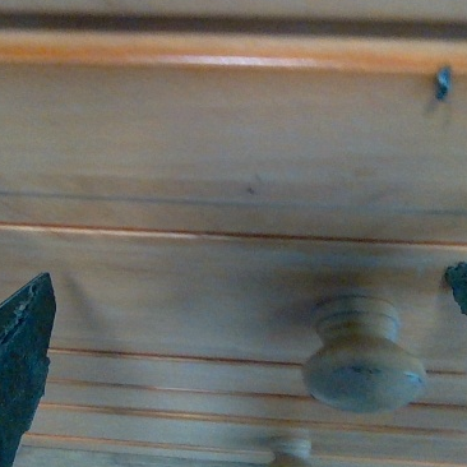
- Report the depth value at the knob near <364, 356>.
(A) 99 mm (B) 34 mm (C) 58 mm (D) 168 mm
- A
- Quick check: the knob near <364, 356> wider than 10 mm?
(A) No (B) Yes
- B
